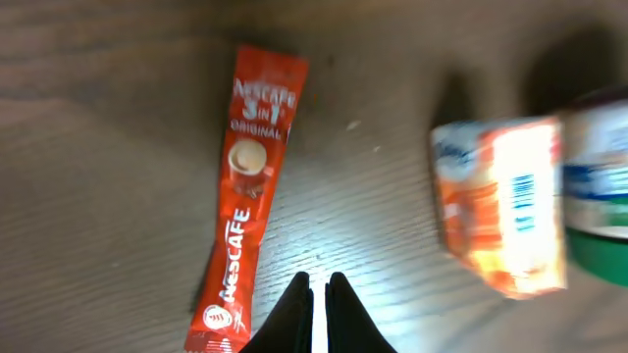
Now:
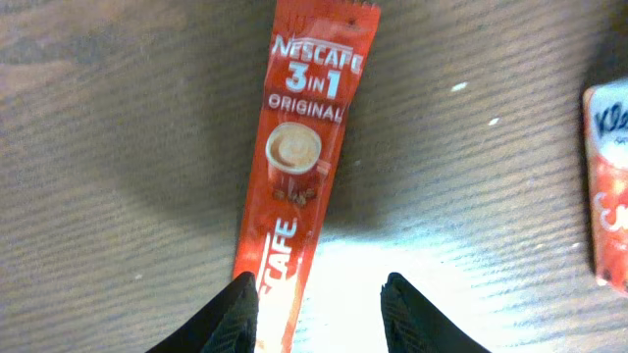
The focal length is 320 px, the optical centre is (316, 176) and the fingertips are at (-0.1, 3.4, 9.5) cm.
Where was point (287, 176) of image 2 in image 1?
[243, 177]
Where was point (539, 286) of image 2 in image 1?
[412, 260]
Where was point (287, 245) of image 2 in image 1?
[242, 228]
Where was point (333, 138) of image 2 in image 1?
[275, 151]
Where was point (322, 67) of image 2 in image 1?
[267, 101]
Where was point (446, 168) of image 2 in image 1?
[346, 180]
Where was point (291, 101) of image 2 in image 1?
[246, 125]
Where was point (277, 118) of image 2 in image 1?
[236, 136]
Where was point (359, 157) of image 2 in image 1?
[287, 173]
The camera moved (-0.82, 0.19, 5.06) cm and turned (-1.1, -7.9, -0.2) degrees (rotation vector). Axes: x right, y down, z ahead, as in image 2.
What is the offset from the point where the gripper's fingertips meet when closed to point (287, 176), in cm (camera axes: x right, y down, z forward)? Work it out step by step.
Match in image 1: (243, 177)
Lens distortion: small
With the camera's turn undone = (243, 177) rotated by (1.1, 7.9, 0.2) degrees = (288, 171)
Parallax in y = 171 - 176 = -5 px, too small to triangulate
Depth by eye ≈ 10.7 cm
Right of the camera = (x - centre x) · depth / focal length = (287 - 316) · 10.7 / 320 = -1.0 cm
Down from the camera = (y - centre y) · depth / focal length = (176 - 176) · 10.7 / 320 = 0.0 cm
Offset = (right, down, depth) - fingertips = (-1.0, 0.0, 10.7) - (-0.1, 3.4, 9.5) = (-0.9, -3.4, 1.2) cm
Between the fingers? no
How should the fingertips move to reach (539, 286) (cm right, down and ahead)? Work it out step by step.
Match in image 1: (412, 260)
Lens distortion: small
With the camera's turn undone = (412, 260) rotated by (1.1, 7.9, 0.2) degrees = (462, 258)
Parallax in x = 462 - 539 = -77 px
Pixels from centre = 462 - 316 = 146 px
Depth = (focal length · move right - pixels from centre · move ahead) / parallax = (320 · (-0.82) - 146 · 5.06) / (-77) = (-262.4 - 738.76) / (-77) = -1001.16 / (-77) = 13.0 cm
Right of the camera = (x - centre x) · depth / focal length = (539 - 316) · 13.0 / 320 = 9.1 cm
Down from the camera = (y - centre y) · depth / focal length = (286 - 176) · 13.0 / 320 = 4.5 cm
Offset = (right, down, depth) - fingertips = (9.1, 4.5, 13.0) - (-0.1, 3.4, 9.5) = (9.2, 1.1, 3.5) cm
Between the fingers? no
